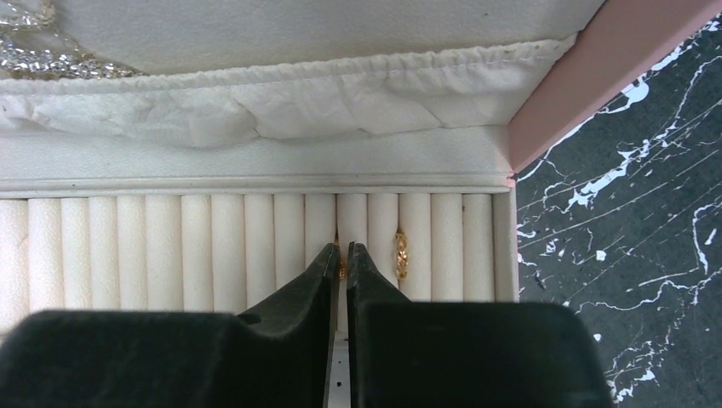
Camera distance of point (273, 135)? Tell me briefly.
That's 133 millimeters.
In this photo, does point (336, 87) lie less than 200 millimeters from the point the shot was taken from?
Yes.
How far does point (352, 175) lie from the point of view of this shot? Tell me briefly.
About 146 millimeters from the camera.
